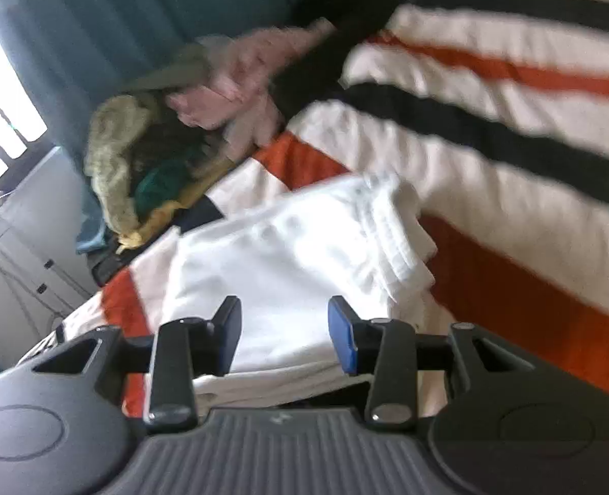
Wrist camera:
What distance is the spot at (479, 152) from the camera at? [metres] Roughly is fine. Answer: I'd say 0.46m.
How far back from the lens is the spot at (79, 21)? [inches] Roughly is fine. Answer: That's 48in.
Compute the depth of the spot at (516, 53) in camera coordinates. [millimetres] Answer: It's roughly 548mm from the lens.
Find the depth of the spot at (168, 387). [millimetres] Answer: Somewhere near 67mm.
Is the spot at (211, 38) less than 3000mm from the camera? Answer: yep
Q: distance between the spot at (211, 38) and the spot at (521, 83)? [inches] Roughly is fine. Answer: Just about 54in.
